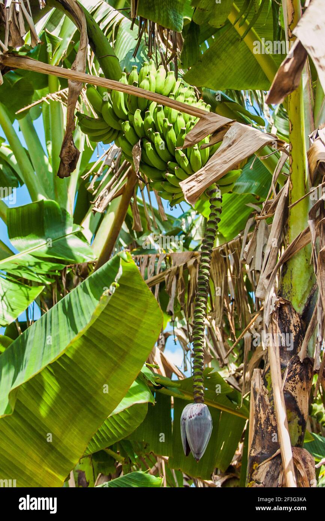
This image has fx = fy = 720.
Report the depth value at the green banana near 143,100. Tell me briefly.
The distance from the camera to the green banana near 143,100 is 282 centimetres.
how wide the bunch of green bananas near 152,129 is? Tell me briefly.
In reality, the bunch of green bananas near 152,129 is 38 centimetres wide.
Measure the width of the green banana near 143,100 from the image. Tell me briefly.
The real width of the green banana near 143,100 is roughly 4 centimetres.
